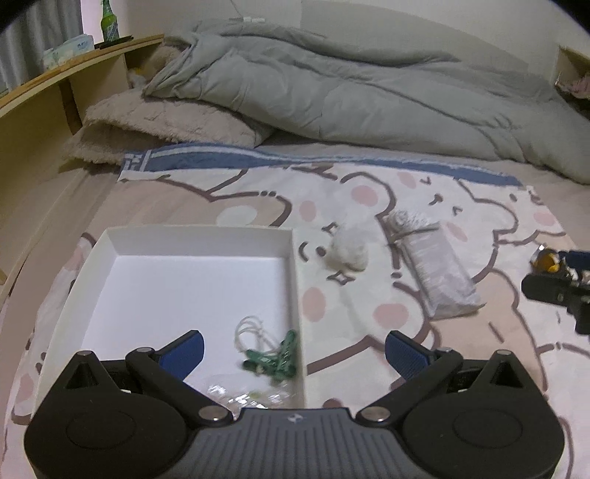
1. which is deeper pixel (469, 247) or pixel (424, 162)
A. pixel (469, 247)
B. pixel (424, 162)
B
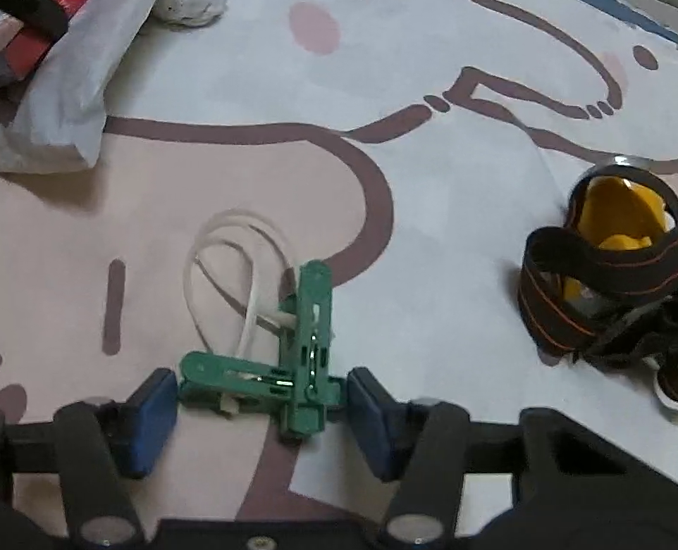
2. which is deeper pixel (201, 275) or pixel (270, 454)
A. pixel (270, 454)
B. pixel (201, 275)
B
